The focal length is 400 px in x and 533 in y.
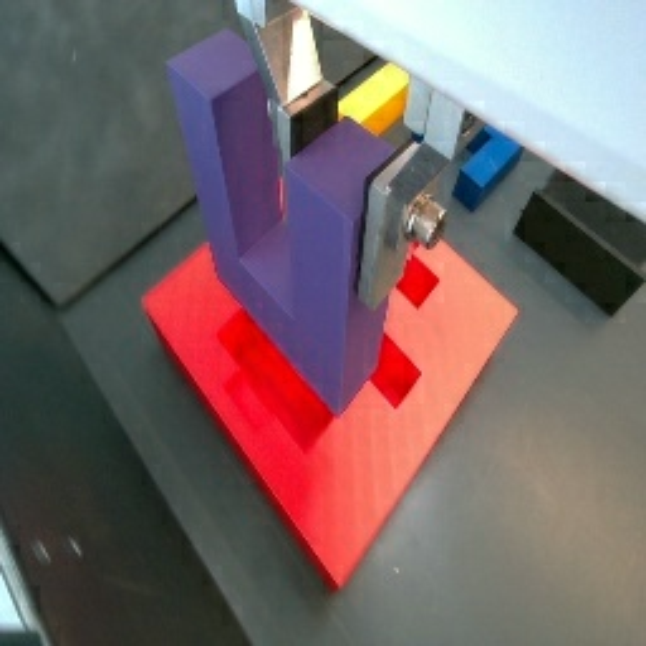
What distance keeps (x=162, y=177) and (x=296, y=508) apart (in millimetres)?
302

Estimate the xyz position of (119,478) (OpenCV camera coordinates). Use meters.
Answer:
(-0.142, 0.083, 0.285)

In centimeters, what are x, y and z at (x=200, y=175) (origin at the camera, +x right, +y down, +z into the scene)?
(-5.8, -5.7, 19.9)

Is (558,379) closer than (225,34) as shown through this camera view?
No

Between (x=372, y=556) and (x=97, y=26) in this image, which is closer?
(x=372, y=556)

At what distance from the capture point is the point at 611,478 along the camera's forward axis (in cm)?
33.9

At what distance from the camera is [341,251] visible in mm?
137

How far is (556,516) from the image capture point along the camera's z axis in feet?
1.065

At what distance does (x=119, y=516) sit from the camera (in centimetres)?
25.5

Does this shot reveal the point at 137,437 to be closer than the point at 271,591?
No

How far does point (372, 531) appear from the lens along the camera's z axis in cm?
26.5

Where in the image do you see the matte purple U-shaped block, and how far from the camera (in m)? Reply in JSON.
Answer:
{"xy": [293, 240], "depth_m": 0.159}

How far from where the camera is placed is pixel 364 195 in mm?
129

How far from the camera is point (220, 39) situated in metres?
0.178

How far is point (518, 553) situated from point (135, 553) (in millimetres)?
284

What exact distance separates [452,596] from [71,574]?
0.841 feet

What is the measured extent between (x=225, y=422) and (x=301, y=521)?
7.7 cm

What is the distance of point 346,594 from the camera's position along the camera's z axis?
0.974 ft
